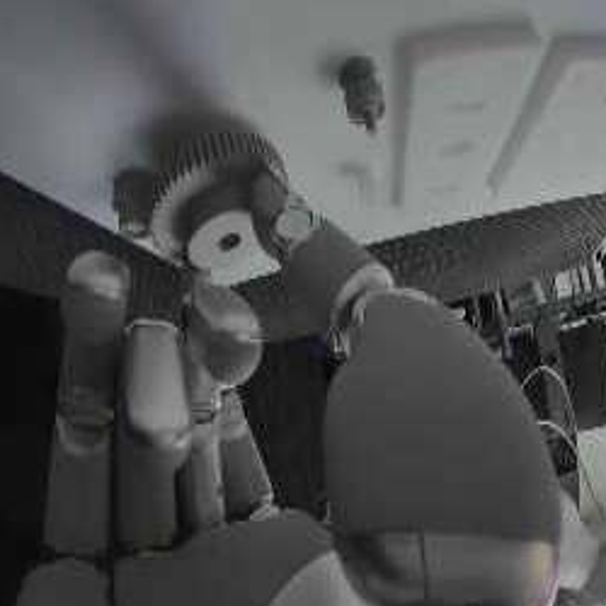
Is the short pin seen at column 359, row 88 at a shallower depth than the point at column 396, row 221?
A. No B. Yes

B

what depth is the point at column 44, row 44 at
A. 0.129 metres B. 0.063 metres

B

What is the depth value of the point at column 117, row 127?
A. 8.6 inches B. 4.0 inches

B

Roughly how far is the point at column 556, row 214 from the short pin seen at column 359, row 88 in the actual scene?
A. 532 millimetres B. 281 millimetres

B

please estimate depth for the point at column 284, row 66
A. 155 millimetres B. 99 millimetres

B

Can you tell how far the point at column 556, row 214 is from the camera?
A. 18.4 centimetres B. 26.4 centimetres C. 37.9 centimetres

B

